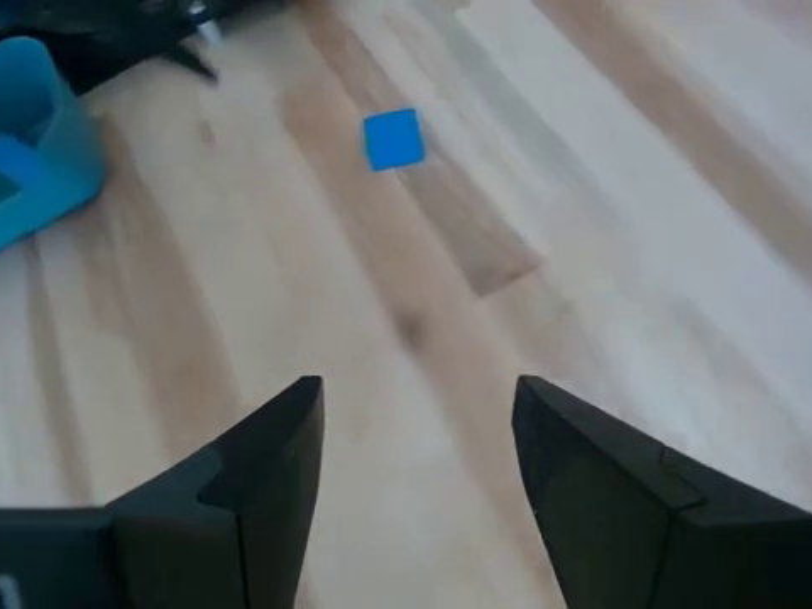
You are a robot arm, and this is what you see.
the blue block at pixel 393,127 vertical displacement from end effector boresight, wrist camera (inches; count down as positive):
-1.7
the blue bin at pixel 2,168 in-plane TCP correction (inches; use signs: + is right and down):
(-10.2, -0.7)
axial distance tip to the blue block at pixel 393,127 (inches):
9.2
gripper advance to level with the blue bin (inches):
11.0
